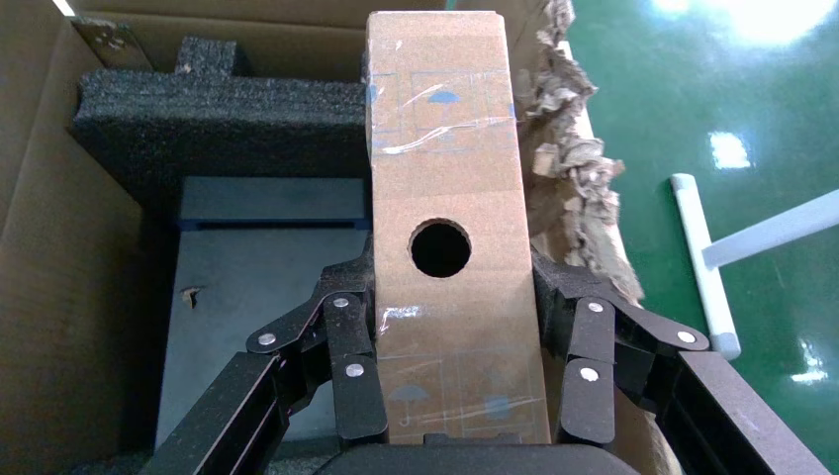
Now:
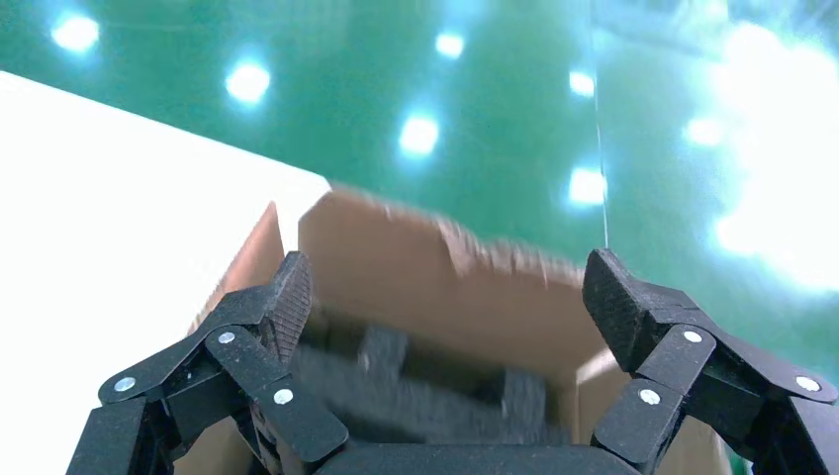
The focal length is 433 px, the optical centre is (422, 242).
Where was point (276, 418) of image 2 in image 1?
on the gripper
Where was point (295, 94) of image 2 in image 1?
out of view
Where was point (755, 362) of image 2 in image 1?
on the gripper
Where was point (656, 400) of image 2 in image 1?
on the gripper
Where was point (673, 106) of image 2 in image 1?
out of view
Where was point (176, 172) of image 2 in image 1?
out of view
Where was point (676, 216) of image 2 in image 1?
out of view
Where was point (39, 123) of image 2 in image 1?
out of view
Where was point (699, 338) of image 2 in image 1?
on the gripper
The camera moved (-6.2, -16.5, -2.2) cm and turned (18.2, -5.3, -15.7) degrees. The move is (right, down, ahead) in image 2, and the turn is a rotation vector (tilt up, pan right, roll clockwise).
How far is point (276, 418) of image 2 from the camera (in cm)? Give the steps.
Match in image 1: it moves with the camera, so can't triangulate
Depth ≈ 7.5 cm
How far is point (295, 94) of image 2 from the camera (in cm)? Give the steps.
Match in image 1: out of view, so can't triangulate
Depth ≈ 56.6 cm
